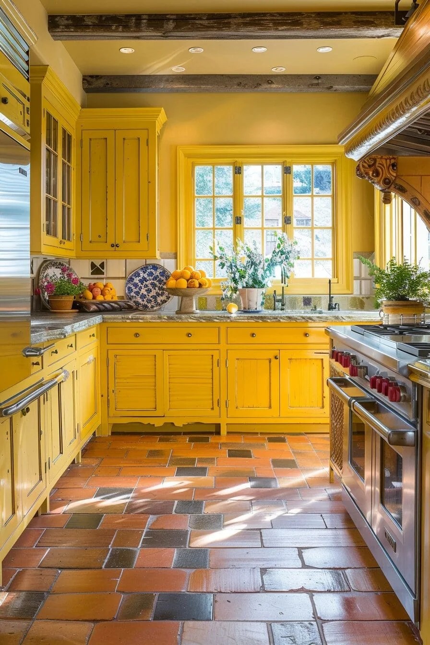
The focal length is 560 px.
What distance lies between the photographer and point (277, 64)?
476 cm

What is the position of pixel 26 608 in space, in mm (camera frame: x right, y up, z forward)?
(-689, -1047, 2049)

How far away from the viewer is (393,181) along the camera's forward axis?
273 cm

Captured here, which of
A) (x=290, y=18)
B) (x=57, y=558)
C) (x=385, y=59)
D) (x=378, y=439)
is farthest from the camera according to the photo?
(x=385, y=59)

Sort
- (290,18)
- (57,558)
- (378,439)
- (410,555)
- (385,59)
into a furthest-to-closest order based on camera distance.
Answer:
1. (385,59)
2. (290,18)
3. (57,558)
4. (378,439)
5. (410,555)

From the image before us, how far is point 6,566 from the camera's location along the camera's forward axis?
93.0 inches

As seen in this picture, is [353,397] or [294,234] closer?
[353,397]

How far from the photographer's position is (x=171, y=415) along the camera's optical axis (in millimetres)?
4406

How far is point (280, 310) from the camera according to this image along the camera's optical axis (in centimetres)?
497

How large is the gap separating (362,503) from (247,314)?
2328 mm

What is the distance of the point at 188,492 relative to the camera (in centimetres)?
319

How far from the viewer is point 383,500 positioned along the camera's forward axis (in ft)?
6.66

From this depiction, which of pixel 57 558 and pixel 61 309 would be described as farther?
pixel 61 309

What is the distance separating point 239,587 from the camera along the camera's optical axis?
2176 millimetres

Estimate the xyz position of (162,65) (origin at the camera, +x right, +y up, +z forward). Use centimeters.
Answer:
(-44, 218, 473)

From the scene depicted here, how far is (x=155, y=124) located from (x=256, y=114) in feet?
3.18

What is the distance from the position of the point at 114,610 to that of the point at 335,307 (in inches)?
138

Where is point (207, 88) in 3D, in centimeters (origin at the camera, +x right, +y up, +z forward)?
(-7, 209, 500)

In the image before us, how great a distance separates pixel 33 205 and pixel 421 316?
2.59m

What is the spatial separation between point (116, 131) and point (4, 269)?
3.09 meters

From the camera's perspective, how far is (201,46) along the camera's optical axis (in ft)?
14.3

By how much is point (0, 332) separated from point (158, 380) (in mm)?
2421

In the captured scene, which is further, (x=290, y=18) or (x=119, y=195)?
(x=119, y=195)
